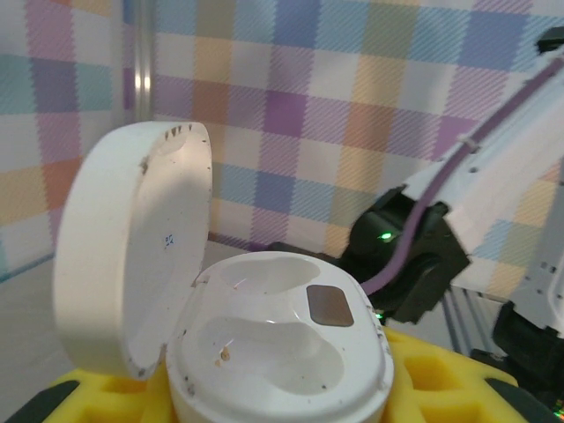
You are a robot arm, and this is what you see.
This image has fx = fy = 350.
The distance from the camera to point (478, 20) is 59.1 cm.
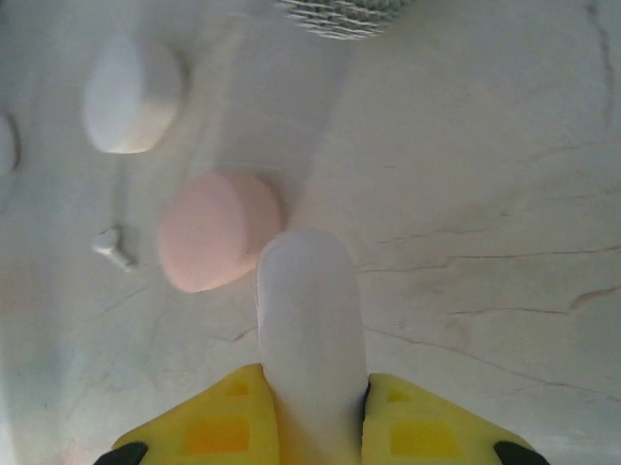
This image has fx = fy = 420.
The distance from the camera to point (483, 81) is 11.8 cm.
